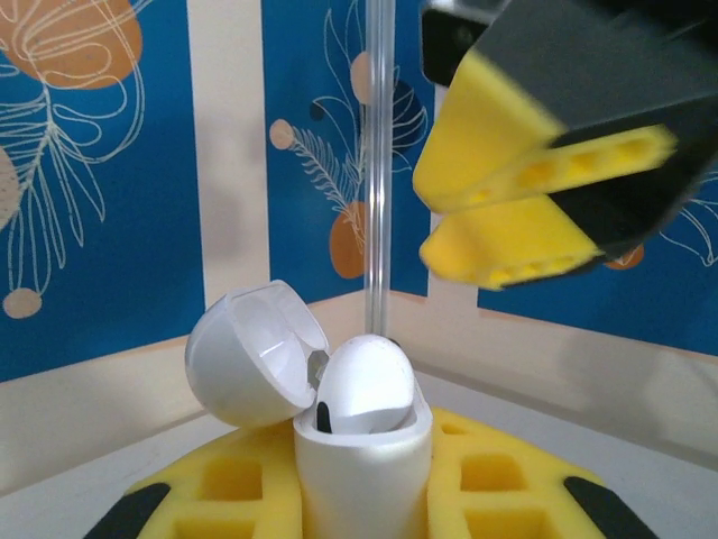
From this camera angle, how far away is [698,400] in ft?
2.018

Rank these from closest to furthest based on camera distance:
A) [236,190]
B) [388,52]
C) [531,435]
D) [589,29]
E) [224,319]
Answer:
[224,319], [589,29], [531,435], [236,190], [388,52]

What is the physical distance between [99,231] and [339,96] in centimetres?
49.8

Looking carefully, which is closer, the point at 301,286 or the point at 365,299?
the point at 301,286

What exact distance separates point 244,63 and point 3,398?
55.0cm

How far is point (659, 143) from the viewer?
0.105 m

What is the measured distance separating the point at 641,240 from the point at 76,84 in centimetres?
60.5

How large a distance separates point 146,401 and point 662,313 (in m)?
0.755

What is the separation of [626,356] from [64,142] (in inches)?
32.46

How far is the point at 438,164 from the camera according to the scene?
12.0cm

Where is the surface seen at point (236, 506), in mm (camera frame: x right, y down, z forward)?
(-15, 30, 55)

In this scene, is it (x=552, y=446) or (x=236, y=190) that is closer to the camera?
(x=552, y=446)

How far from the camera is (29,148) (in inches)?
19.47

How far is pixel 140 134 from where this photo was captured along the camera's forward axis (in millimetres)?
580

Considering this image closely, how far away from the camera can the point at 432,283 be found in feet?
2.928

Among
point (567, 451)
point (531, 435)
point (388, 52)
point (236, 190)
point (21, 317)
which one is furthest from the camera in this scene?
point (388, 52)

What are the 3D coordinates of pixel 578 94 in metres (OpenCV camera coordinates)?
(0.051, -0.040, 0.101)

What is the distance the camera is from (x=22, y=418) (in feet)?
1.708

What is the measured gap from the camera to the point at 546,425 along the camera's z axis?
656 millimetres

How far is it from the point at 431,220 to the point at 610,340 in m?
0.377

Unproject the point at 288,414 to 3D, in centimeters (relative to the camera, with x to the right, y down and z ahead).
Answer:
(-1.0, 2.0, 6.1)

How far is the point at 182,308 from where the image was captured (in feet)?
2.146

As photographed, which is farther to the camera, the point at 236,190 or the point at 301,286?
the point at 301,286
